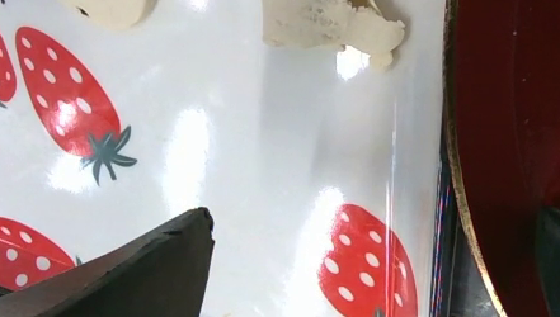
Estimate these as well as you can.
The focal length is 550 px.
The distance from the camera to the spot at (302, 282) is 21 cm.
Along the camera's viewing axis, the spot at (498, 121) is 13 cm out.
Measured from the camera, the closer of the spot at (201, 72) and the spot at (488, 159) is the spot at (488, 159).
The 3D distance between the spot at (201, 72) and the spot at (488, 159) comes to 10 cm.
